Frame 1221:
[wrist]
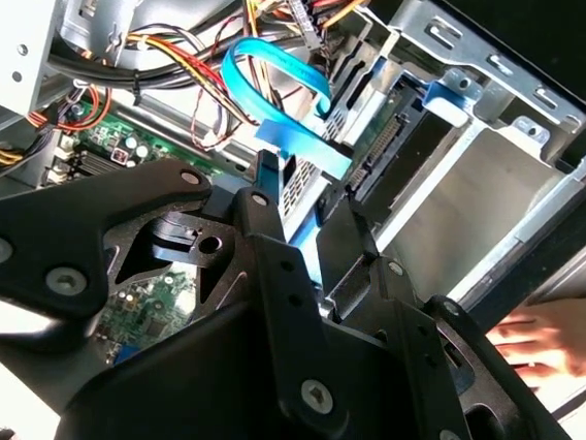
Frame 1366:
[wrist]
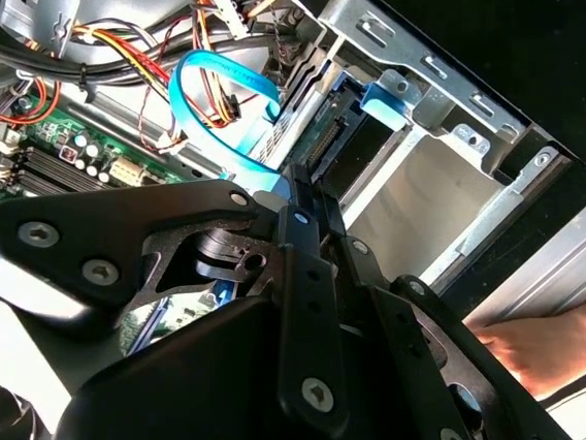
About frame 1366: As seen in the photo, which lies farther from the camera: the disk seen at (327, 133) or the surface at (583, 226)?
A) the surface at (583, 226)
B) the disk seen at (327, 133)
A
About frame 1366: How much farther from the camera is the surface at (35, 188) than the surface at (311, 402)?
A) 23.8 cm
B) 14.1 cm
A
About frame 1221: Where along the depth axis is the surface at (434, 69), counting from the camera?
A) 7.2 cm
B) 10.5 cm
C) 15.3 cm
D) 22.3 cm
C
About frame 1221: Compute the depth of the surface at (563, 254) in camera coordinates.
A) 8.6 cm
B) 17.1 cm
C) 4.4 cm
B
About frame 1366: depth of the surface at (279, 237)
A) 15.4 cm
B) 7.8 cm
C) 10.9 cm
C
